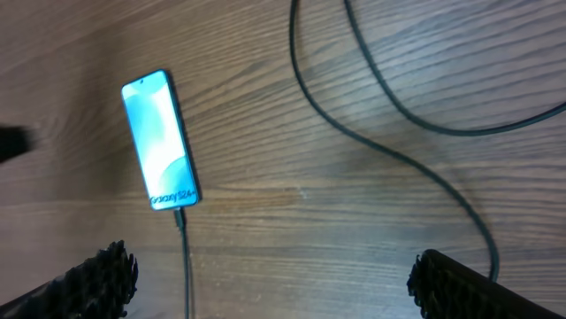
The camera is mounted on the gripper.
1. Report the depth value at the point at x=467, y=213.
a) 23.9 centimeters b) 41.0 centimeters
a) 23.9 centimeters
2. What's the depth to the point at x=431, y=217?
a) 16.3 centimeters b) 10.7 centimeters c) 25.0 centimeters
c) 25.0 centimeters
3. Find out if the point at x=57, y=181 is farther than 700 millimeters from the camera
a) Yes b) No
b) No
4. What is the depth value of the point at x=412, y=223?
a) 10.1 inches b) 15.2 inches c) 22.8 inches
a) 10.1 inches
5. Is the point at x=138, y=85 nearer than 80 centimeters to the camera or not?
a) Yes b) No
a) Yes
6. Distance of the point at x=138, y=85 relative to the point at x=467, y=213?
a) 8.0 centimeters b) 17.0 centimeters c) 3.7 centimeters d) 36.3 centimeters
d) 36.3 centimeters
